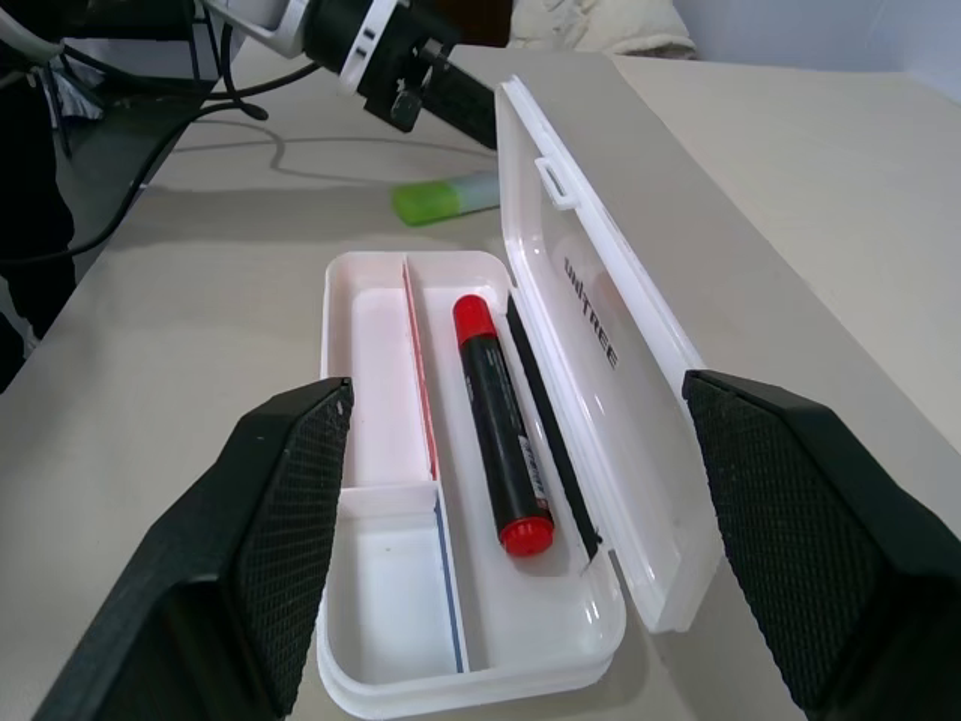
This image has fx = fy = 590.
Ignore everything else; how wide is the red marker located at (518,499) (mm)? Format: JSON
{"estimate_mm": 17}
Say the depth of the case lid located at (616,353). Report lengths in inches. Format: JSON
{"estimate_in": 7.0}
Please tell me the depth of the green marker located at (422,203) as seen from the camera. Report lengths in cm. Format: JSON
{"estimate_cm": 35.0}
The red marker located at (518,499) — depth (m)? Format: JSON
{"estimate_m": 0.191}
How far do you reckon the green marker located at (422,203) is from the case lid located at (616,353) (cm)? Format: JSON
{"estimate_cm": 20.9}
